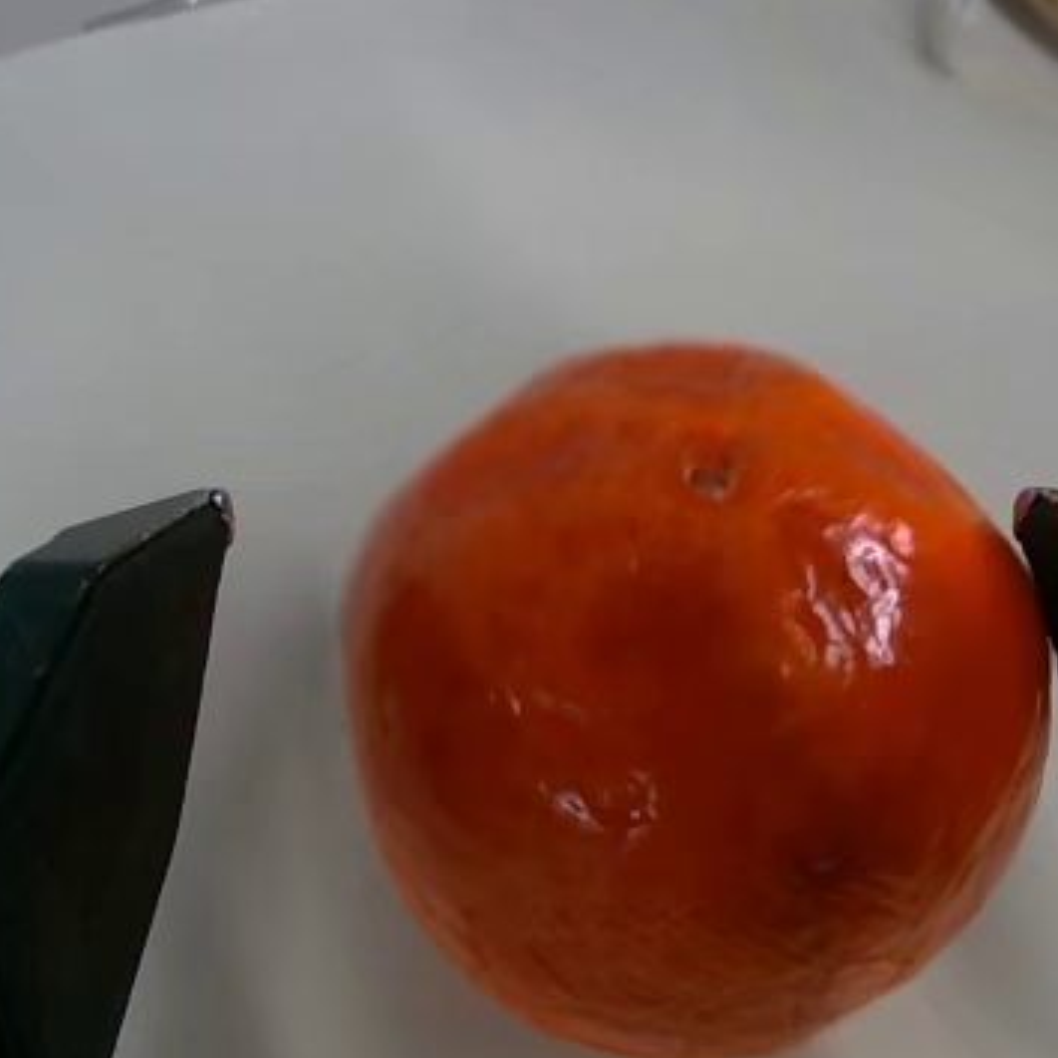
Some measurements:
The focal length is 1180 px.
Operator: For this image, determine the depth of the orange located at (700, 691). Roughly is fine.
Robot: Around 3in
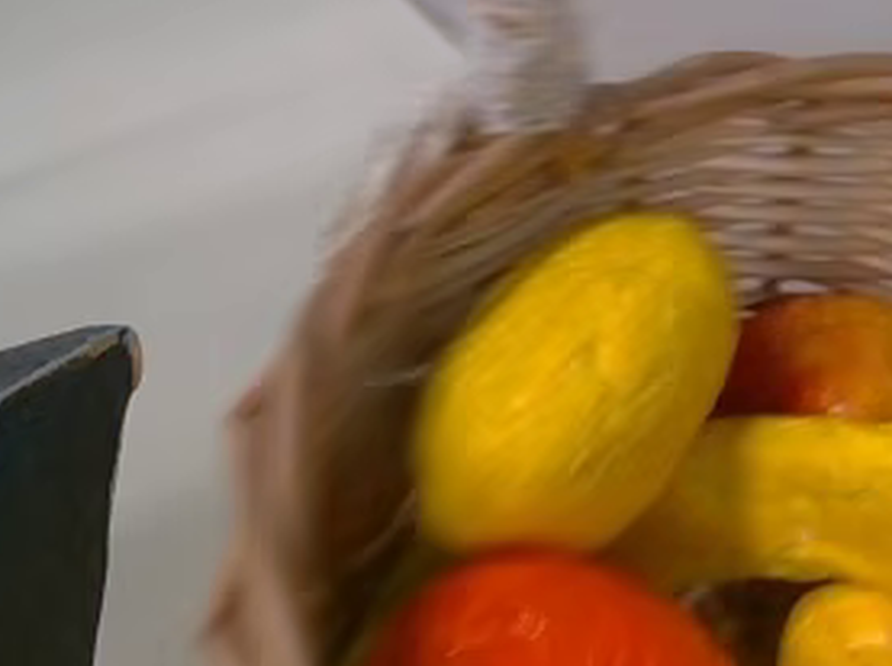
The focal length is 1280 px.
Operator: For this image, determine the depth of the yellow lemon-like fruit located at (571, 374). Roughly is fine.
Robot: Around 8in
